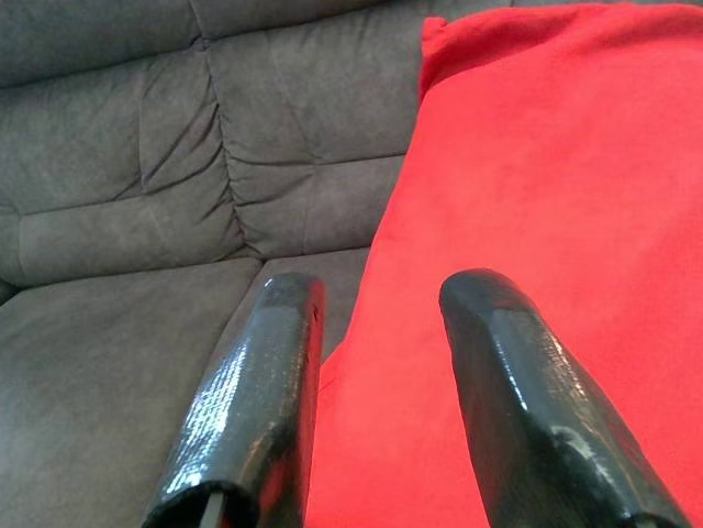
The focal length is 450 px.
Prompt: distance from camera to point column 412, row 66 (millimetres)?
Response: 547 mm.

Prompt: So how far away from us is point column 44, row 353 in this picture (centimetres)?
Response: 57.1 cm.

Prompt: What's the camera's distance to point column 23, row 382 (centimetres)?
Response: 53.0 cm.

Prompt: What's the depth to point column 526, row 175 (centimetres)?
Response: 38.5 cm.

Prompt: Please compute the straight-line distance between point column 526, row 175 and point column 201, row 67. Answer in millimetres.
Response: 482 mm.

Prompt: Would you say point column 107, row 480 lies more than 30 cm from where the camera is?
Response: Yes.

